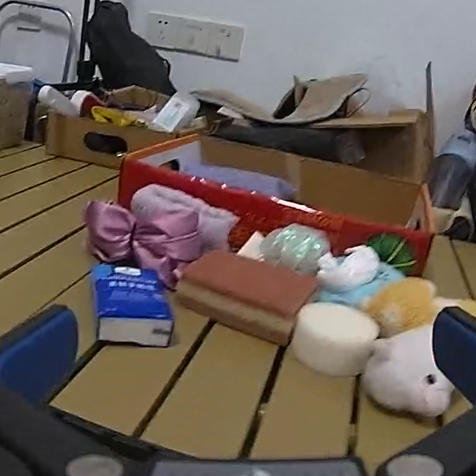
Measured against the brown sponge block near [249, 291], the blue packet falls to the left in the image.
Carrying the cream sponge cylinder to the brown sponge block near [249, 291] means a horizontal move to the left in the frame.
To place the red cardboard box near [271, 214] at the blue packet, the robot would have to move it horizontally to the left in the image.
the on-screen vertical direction for getting the red cardboard box near [271, 214] to the cream sponge cylinder is down
Sliding the red cardboard box near [271, 214] over to the blue packet would move it in the image in this vertical direction: down.
The way the brown sponge block near [249, 291] must go, vertically in the frame, to land at the red cardboard box near [271, 214] is up.
